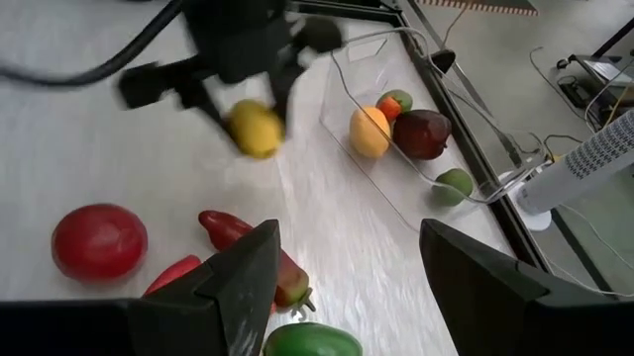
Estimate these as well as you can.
Query: Viewed upside down, would the red pepper at 225,227 look lower in the photo than the dark red apple at 421,133?
(a) no (b) yes
Result: (a) no
Query: In image pixels, stepping by dx = x of the dark red apple at 421,133 minus x of the red pepper at 225,227 moves you which way, left or right?
(a) left (b) right
Result: (b) right
Query: If a wiper moved leftward across the whole photo, which would it pass later, the dark red apple at 421,133 or the red pepper at 225,227?
(a) the red pepper (b) the dark red apple
Result: (a) the red pepper
